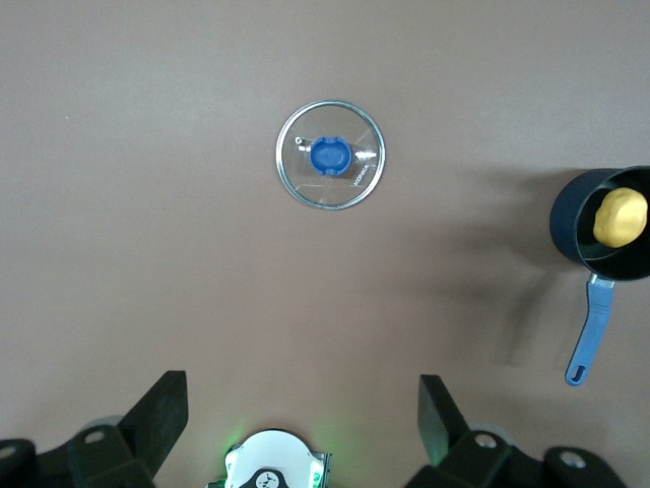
Operator: From the pot seen at (568, 219), how far is the potato seen at (620, 216), in millimeters? A rough figure will do.
Robot: roughly 68 millimetres
Operator: How far off is the potato seen at (620, 216) from whoever took this picture, in millimeters? A rough figure will do.
Robot: roughly 570 millimetres
Operator: How far away from the viewer does the spot at (214, 221) sit, in millimeters? A rough figure will do.
Robot: roughly 659 millimetres
Operator: If I drew a straight line from the spot at (34, 124) to the spot at (207, 328), how long would it be, in millimeters? A rough figure will do.
Robot: roughly 437 millimetres
